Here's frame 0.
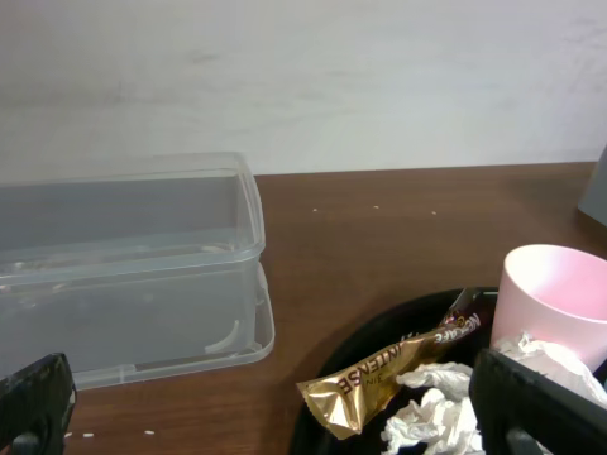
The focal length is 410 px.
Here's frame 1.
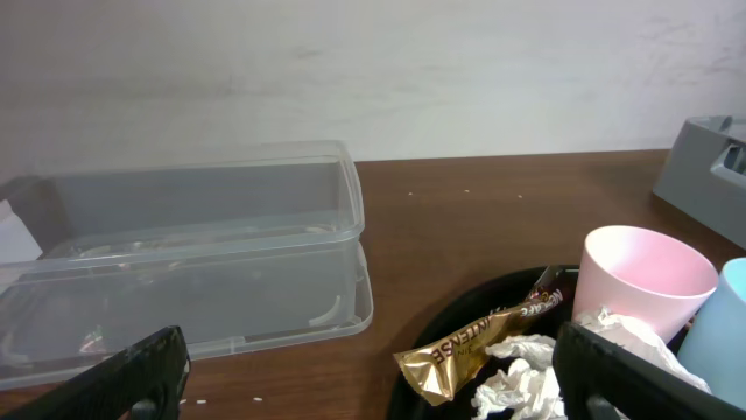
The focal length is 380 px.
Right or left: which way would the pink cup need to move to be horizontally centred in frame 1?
left
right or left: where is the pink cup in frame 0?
right
